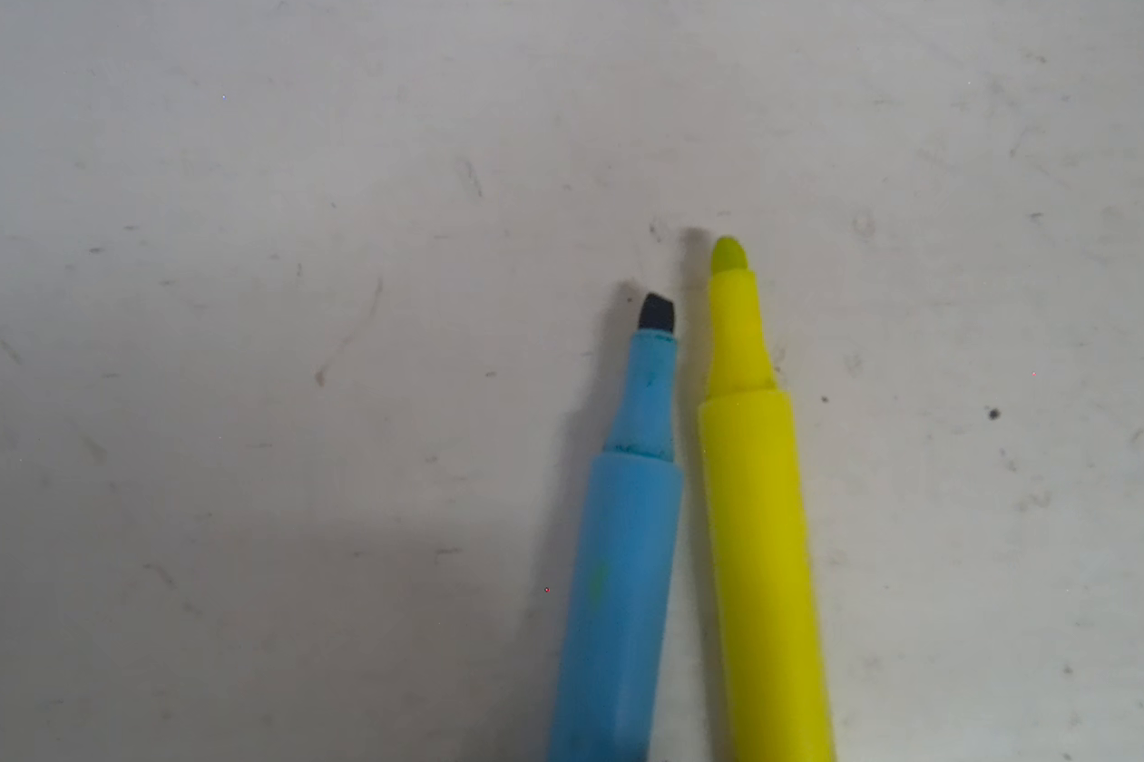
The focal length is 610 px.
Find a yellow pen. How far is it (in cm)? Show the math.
Position in the image: (771, 649)
Opposite edges: (720, 629), (816, 617)
Apparent size = √((816 - 720)² + (629 - 617)²) = 97 px
Actual size ≈ 1.4 cm
Depth = focal length · actual size / apparent size = 610 · 1.4 / 97 = 8.8 cm
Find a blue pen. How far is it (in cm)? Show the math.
Position in the image: (601, 721)
Opposite edges: (564, 645), (659, 659)
Apparent size = √((659 - 564)² + (659 - 645)²) = 96 px
Actual size ≈ 1.4 cm
Depth = focal length · actual size / apparent size = 610 · 1.4 / 96 = 8.9 cm
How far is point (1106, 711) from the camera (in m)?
0.10
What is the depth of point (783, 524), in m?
0.09
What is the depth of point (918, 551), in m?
0.10
